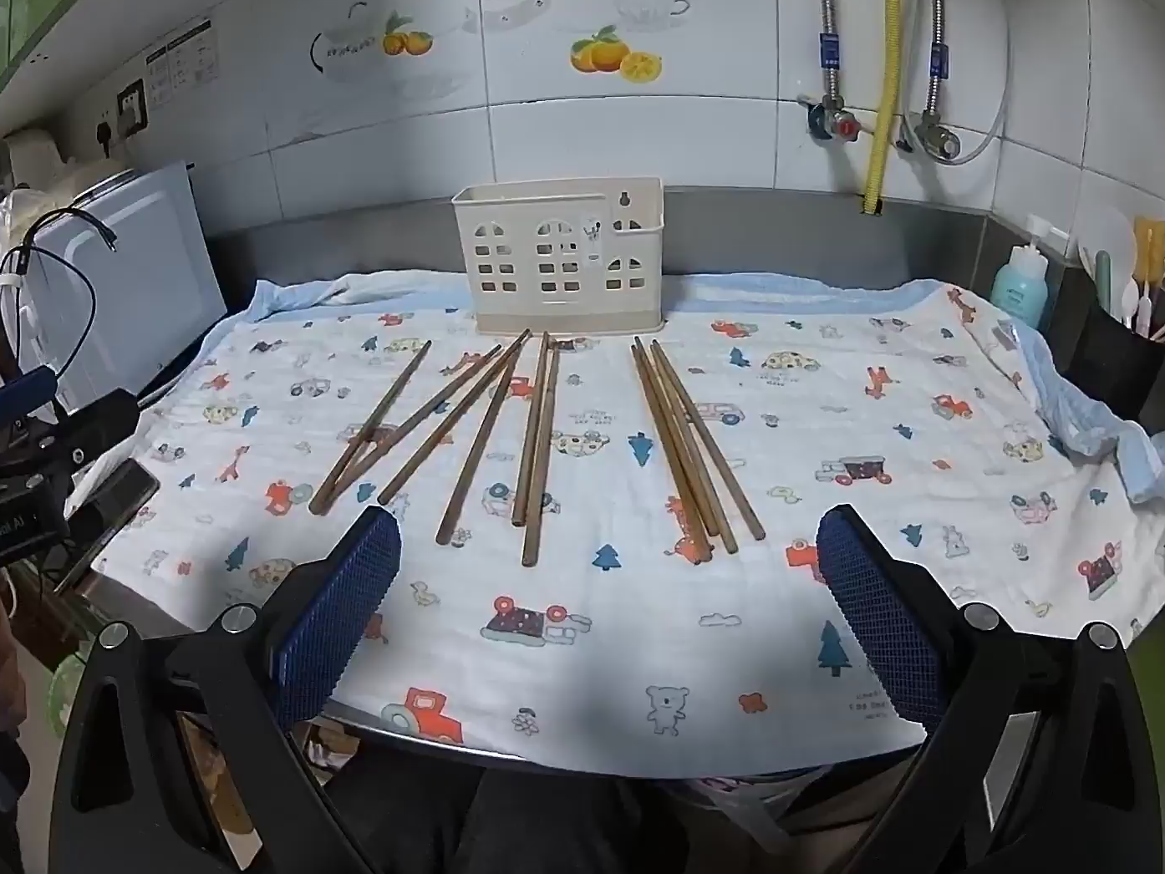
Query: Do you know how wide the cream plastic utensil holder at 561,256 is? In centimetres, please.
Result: 18.8cm
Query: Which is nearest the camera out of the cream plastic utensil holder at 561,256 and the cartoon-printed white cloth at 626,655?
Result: the cartoon-printed white cloth
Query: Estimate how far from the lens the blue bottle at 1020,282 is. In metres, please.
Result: 0.411m
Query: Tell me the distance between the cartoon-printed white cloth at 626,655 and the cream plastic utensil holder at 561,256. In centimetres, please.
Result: 34.6cm
